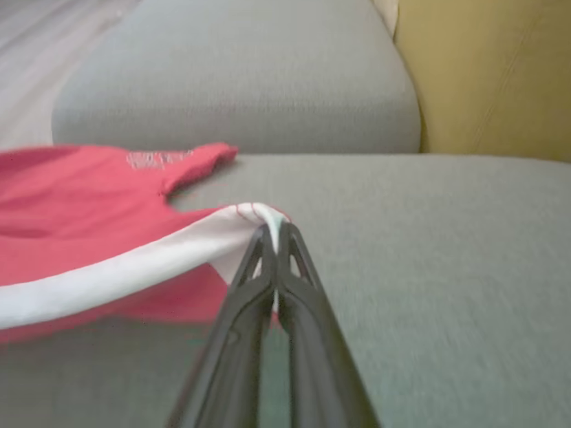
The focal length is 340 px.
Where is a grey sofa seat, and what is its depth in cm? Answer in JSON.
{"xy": [249, 62], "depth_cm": 49.5}
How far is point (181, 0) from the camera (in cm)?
69.3
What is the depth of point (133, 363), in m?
0.18
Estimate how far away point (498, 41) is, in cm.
35.3
